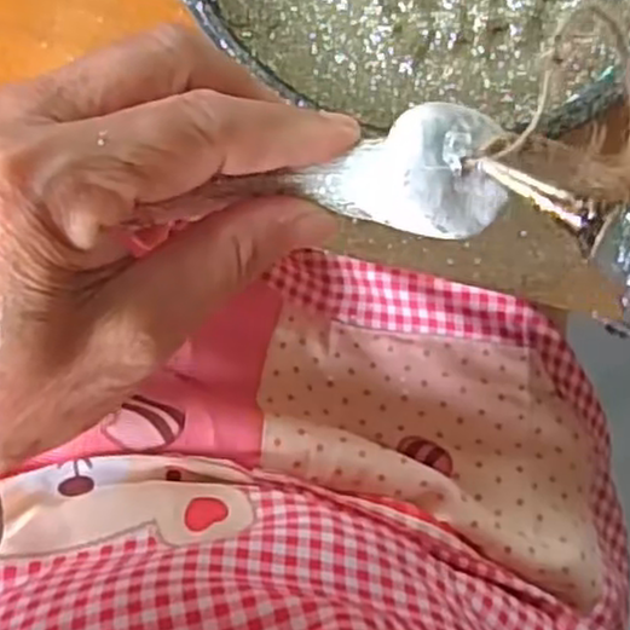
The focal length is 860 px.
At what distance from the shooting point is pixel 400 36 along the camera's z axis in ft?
1.123

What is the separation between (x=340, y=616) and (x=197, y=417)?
137mm

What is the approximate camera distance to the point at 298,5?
1.106 feet

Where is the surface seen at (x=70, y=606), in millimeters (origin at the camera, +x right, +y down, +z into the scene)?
(-84, 98, 318)

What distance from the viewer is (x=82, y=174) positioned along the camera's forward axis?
0.557ft

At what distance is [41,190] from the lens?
0.168 metres

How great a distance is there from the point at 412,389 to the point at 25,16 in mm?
259

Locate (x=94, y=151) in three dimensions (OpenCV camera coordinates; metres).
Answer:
(-0.044, -0.033, 0.171)

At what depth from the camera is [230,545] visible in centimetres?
34.4

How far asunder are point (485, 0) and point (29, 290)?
0.247 meters

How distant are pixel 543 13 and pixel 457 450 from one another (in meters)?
0.216

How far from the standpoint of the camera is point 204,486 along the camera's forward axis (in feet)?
1.249

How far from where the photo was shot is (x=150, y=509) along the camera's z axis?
37.3 centimetres

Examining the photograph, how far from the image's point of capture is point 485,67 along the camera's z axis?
1.139ft

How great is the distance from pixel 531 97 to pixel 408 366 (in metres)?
0.164

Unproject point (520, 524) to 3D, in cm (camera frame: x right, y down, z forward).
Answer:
(9.8, 9.7, 42.9)

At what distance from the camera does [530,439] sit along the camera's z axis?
0.449m
